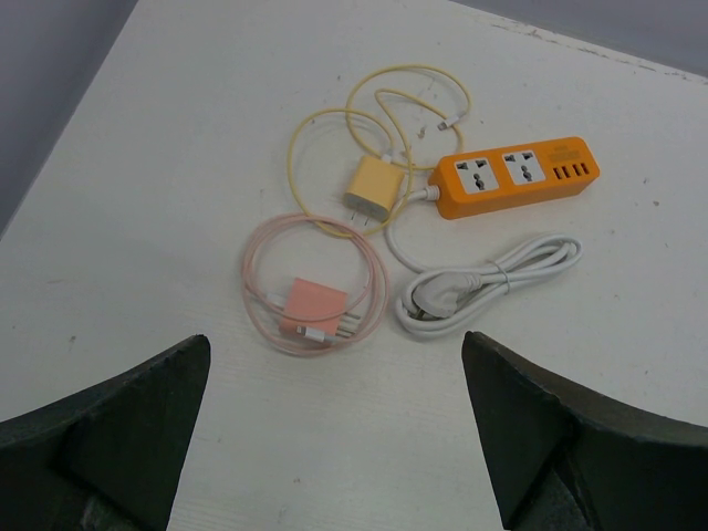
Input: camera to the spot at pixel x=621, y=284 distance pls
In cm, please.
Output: It's about 39.9 centimeters away.
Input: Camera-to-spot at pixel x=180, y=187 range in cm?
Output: The depth is 36.5 centimeters.
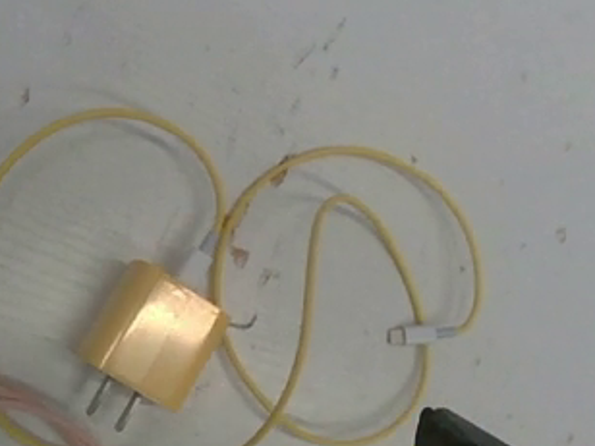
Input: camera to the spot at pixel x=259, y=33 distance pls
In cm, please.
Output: It's about 32.2 centimeters away.
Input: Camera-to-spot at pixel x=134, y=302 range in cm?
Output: The depth is 25.8 centimeters.
